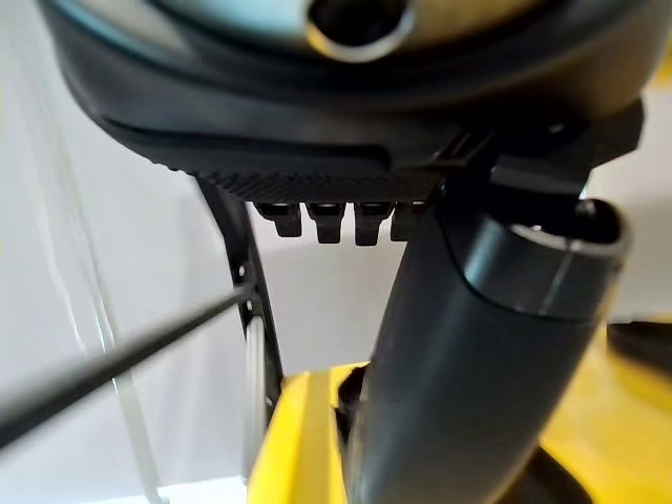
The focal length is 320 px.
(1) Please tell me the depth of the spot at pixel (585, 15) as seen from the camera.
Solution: 41 mm
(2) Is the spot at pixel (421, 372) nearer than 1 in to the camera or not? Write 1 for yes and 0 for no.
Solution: 0
